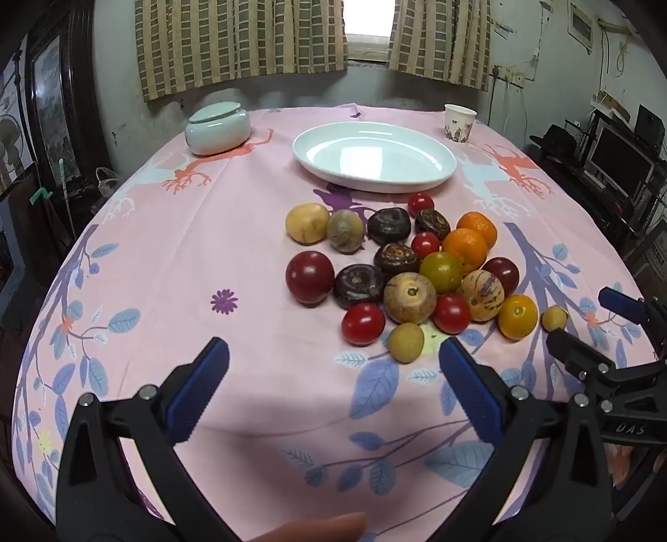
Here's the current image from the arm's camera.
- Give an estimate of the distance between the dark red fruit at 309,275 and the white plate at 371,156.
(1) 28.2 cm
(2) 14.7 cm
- (1) 28.2 cm
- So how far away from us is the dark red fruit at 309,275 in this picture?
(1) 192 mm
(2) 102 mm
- (1) 192 mm
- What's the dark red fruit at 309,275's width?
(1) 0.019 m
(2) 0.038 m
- (2) 0.038 m
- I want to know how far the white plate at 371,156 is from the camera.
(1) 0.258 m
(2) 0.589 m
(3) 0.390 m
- (3) 0.390 m
